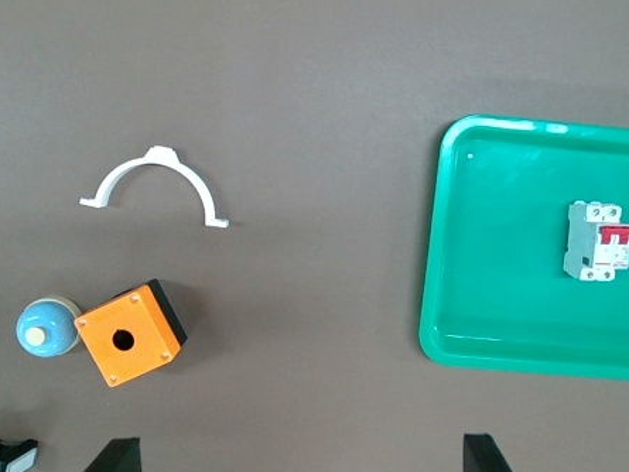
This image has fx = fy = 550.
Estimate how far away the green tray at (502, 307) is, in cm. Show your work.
Actual size: about 26.2 cm
Edge pixels: (577, 375), (601, 128)
Size in the image = sqrt((601 - 577)^2 + (375 - 128)^2) = 248 px
Depth = focal length * actual size / size in the image = 550 * 26.2 / 248 = 58.1 cm
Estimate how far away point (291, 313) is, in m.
0.600
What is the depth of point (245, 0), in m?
0.548
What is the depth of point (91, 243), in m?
0.584
